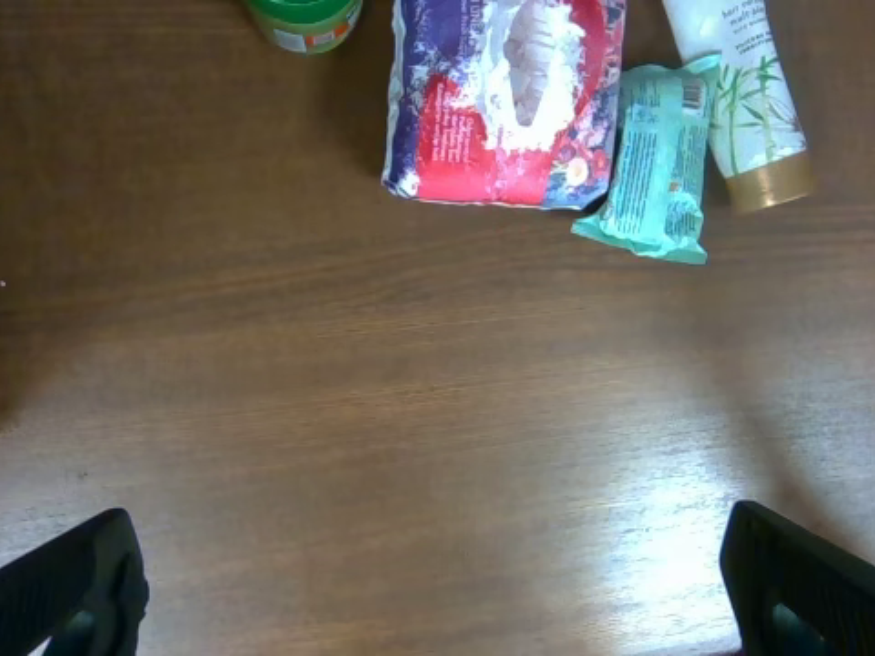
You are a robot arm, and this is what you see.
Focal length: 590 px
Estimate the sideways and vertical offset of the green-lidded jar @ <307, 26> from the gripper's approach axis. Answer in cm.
It's 6 cm left and 8 cm up in the gripper's frame.
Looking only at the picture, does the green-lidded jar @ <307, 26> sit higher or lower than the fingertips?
In the picture, the green-lidded jar @ <307, 26> appears higher than the fingertips.
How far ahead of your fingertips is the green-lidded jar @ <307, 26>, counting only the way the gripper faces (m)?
Looks like 0.26 m.
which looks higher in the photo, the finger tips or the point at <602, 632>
The finger tips are higher in the photo.
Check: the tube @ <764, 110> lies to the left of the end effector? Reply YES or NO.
NO.
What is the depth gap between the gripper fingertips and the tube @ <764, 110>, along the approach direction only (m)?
Approx. 0.30 m.
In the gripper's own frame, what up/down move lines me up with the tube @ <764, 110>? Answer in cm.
For the arm to point straight at the tube @ <764, 110>, its up/down shift in the end effector's frame is 4 cm up.
